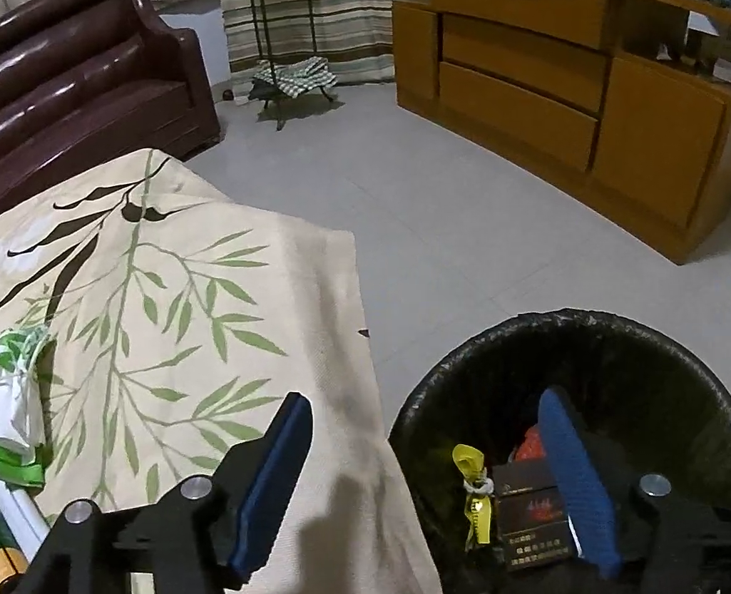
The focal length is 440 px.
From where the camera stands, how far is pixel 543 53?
40.05 inches

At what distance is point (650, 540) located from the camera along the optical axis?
5.5cm

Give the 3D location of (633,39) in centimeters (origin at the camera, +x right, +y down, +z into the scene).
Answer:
(66.1, -66.7, 81.9)

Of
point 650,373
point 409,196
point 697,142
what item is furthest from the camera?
point 409,196

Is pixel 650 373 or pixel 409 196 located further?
pixel 409 196

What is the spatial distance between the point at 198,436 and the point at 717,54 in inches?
56.64

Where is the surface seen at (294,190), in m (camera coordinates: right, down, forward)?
(-0.241, -0.352, 1.427)

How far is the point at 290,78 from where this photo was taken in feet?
5.678

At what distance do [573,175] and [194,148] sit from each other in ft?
5.133

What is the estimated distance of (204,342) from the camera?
184 mm

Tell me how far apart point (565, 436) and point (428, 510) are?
206 millimetres

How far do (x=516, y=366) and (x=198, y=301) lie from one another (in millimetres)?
236

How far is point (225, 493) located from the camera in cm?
7.9

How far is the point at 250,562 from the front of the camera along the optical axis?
2.65 inches

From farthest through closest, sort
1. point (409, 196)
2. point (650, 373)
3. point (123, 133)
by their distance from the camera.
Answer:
point (123, 133) > point (409, 196) > point (650, 373)

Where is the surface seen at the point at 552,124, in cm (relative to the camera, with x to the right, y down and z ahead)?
(53.8, -51.2, 113.3)

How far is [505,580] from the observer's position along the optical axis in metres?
0.259

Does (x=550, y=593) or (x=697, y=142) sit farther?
(x=697, y=142)

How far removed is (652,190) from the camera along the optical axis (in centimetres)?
93.6

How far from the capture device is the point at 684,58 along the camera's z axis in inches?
30.72

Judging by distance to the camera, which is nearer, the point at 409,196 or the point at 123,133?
the point at 409,196

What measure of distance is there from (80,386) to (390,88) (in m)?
2.144

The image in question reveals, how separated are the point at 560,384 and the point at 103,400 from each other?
32.2 cm
